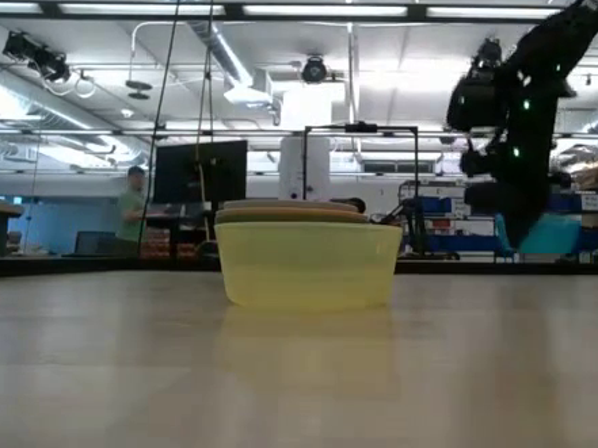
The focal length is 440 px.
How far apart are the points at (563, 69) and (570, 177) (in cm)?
15.2
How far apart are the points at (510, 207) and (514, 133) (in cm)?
10.1
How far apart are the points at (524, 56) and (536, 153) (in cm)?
11.6
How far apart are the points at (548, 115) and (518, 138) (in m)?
0.042
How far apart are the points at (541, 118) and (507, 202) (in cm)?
11.4
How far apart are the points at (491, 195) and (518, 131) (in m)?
0.093
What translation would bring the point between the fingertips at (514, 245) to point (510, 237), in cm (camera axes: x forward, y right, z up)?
-0.8, -0.8, 1.2
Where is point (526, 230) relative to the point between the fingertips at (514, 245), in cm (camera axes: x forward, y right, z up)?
-2.3, 0.9, 2.2
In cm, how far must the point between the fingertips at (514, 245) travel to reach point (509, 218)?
4.5
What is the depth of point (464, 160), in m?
0.591
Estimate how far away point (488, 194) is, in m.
0.517
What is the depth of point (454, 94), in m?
0.584
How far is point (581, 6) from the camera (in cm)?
51.4
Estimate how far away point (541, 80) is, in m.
0.552
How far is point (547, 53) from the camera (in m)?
0.513
